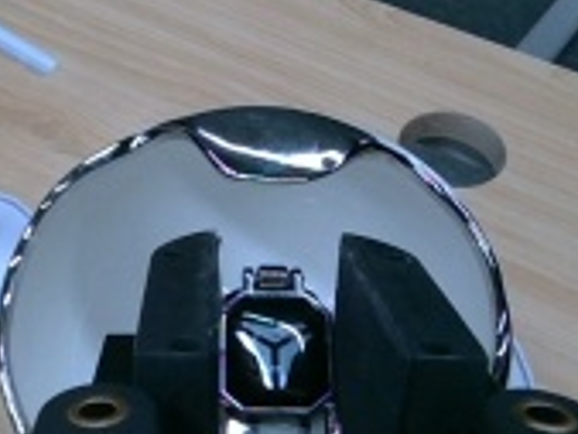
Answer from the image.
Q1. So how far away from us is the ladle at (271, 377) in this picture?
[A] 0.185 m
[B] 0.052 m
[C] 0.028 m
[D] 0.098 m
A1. D

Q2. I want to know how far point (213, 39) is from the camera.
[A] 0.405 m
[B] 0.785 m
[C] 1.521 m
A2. A

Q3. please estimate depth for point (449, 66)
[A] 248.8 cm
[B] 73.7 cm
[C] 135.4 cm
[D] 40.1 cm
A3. D

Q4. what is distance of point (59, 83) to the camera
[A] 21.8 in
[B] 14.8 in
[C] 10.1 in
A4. B

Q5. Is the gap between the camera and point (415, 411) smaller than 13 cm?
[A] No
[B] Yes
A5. B

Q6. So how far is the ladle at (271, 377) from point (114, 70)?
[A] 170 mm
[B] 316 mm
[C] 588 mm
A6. B

